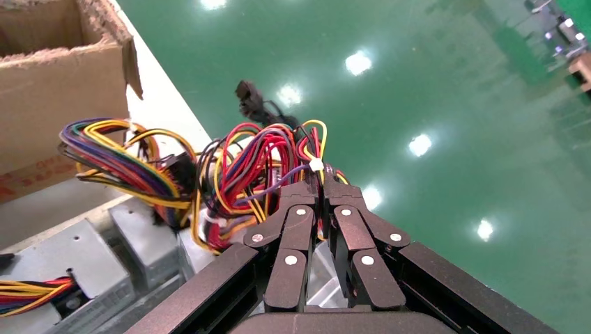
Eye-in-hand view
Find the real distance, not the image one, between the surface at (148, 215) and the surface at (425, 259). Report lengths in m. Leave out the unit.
0.262

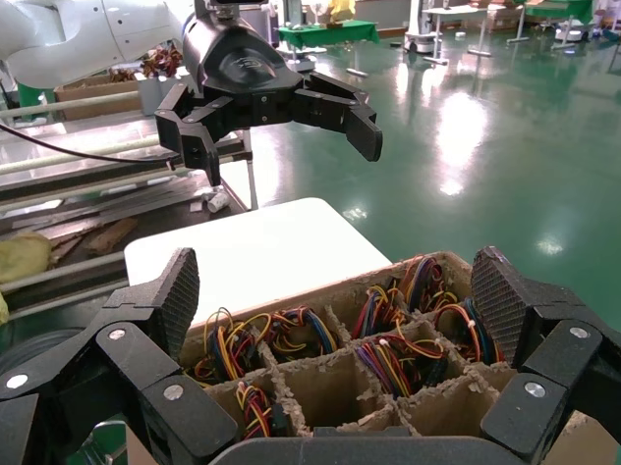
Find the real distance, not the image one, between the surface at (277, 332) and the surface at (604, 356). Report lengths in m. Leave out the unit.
0.432

